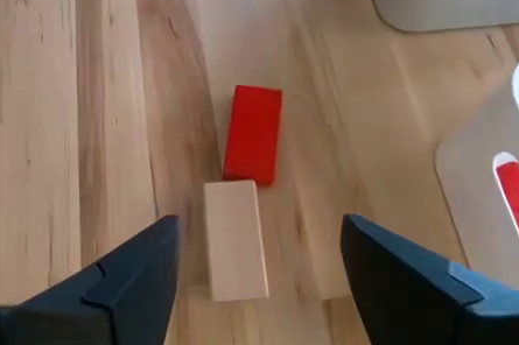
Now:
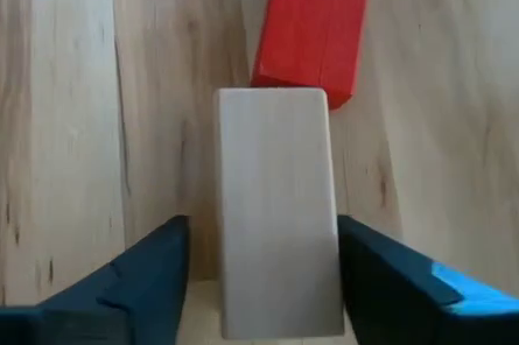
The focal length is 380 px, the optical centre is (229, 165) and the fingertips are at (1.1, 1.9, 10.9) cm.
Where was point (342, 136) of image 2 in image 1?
[273, 205]
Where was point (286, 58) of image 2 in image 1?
[238, 164]
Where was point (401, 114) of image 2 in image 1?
[306, 190]
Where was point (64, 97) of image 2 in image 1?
[124, 190]
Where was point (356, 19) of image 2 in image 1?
[273, 139]
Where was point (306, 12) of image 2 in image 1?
[247, 138]
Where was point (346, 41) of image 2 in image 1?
[269, 151]
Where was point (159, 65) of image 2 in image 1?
[173, 170]
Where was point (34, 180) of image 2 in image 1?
[109, 238]
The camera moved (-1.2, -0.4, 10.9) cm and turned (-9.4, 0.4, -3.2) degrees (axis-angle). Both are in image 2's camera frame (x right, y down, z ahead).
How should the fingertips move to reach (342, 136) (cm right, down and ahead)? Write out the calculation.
Match in image 1: (273, 205)
Lens distortion: small
With the camera's turn undone = (273, 205) rotated by (9.4, -0.4, 3.2) degrees = (270, 145)
Parallax in x = 270 - 342 = -72 px
Pixels from centre = 270 - 229 = 41 px
Depth = (focal length · move right - pixels from centre · move ahead) / parallax = (380 · (-1.2) - 41 · 10.9) / (-72) = (-456 - 446.9) / (-72) = -902.9 / (-72) = 12.5 cm
Right of the camera = (x - centre x) · depth / focal length = (342 - 229) · 12.5 / 380 = 3.7 cm
Down from the camera = (y - centre y) · depth / focal length = (136 - 165) · 12.5 / 380 = -1.0 cm
Offset = (right, down, depth) - fingertips = (3.7, -1.0, 12.5) - (1.1, 1.9, 10.9) = (2.6, -2.9, 1.6) cm
Would closing now pinch that exact spot? no
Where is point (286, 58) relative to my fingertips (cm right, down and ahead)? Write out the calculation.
Match in image 1: (238, 164)
Lens distortion: small
With the camera's turn undone = (238, 164) rotated by (9.4, -0.4, 3.2) degrees = (237, 102)
Parallax in x = 237 - 286 = -49 px
Pixels from centre = 237 - 229 = 8 px
Depth = (focal length · move right - pixels from centre · move ahead) / parallax = (380 · (-1.2) - 8 · 10.9) / (-49) = (-456 - 87.2) / (-49) = -543.2 / (-49) = 11.1 cm
Right of the camera = (x - centre x) · depth / focal length = (286 - 229) · 11.1 / 380 = 1.7 cm
Down from the camera = (y - centre y) · depth / focal length = (58 - 165) · 11.1 / 380 = -3.1 cm
Offset = (right, down, depth) - fingertips = (1.7, -3.1, 11.1) - (1.1, 1.9, 10.9) = (0.6, -5.0, 0.2) cm
Would closing now pinch that exact spot? no
